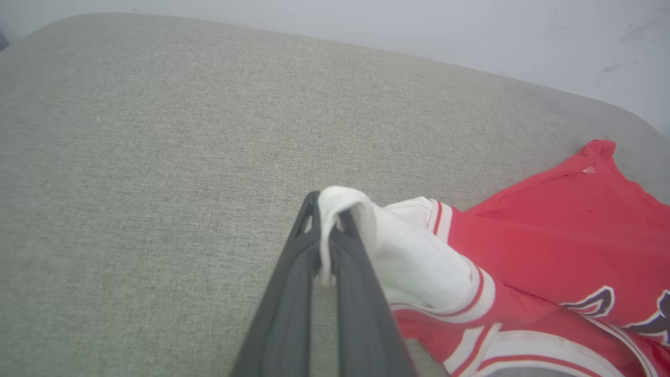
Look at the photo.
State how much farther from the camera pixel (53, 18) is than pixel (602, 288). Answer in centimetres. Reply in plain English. by 26.6 centimeters
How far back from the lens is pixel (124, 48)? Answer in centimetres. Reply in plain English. Depth: 28.5 centimeters.
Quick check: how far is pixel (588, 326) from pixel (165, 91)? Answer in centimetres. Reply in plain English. Approximately 39.9 centimeters.
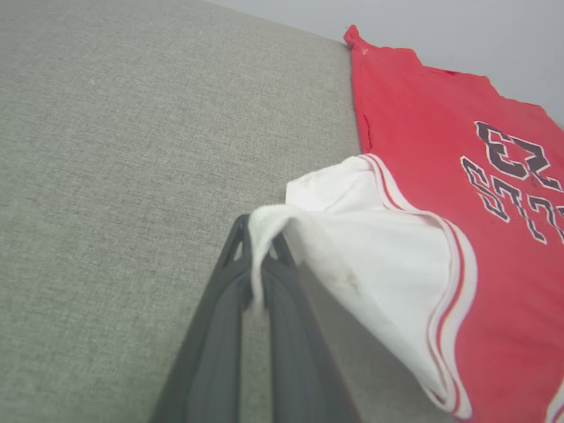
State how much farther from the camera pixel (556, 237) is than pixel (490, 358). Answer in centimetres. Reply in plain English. by 7.4 centimeters
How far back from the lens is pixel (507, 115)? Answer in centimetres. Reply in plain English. Depth: 35.9 centimeters.
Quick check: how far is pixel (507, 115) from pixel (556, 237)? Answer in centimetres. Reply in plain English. Approximately 19.5 centimeters.
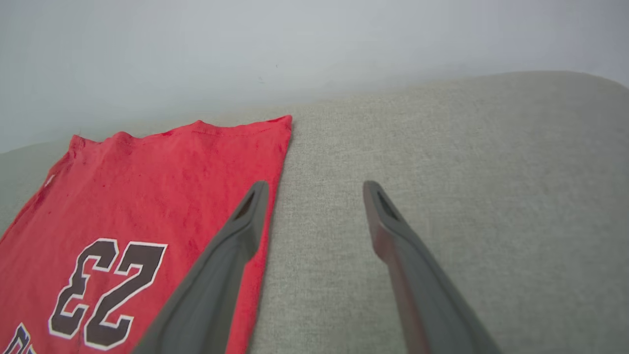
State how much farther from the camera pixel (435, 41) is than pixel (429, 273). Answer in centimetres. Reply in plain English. by 30.1 centimeters
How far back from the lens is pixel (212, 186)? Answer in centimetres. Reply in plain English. Depth: 23.7 centimeters.
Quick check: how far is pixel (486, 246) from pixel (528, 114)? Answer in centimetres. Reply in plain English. Approximately 15.6 centimeters.
